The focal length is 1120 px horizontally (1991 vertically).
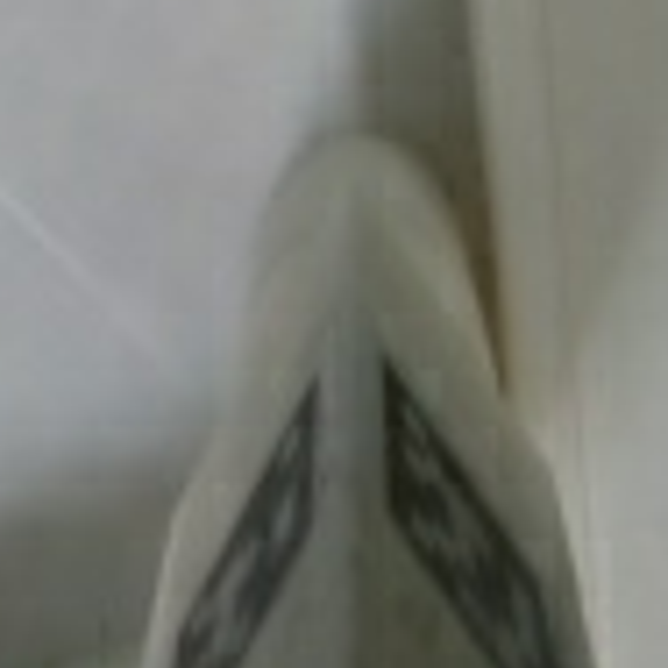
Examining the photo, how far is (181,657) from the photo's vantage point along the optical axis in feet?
0.323

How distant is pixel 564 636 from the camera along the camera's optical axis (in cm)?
10.3

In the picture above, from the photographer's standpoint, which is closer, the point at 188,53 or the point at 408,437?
the point at 408,437

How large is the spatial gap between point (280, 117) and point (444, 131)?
22mm

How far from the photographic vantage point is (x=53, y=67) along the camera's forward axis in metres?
0.150

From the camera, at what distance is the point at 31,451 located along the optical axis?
6.27 inches

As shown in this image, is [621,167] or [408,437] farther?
[621,167]

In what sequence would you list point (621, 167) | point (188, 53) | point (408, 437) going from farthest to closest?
point (188, 53)
point (621, 167)
point (408, 437)

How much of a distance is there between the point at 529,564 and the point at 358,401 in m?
0.022

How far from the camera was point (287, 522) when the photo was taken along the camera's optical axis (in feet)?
0.296

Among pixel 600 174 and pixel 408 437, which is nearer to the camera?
pixel 408 437

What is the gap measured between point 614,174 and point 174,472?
0.068 metres

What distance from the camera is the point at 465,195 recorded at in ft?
0.503

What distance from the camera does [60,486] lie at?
16.0 centimetres

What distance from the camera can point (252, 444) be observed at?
0.352ft

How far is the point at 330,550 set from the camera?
0.080 metres

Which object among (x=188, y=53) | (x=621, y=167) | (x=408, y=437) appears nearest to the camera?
(x=408, y=437)

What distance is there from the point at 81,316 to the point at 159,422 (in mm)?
13

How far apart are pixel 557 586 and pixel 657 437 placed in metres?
0.029

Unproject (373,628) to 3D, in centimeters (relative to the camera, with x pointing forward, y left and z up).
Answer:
(7.2, -0.3, -1.1)

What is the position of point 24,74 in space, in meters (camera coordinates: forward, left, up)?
(0.151, 0.041, 0.019)

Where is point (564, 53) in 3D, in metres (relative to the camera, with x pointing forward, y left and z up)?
(0.123, -0.026, 0.018)
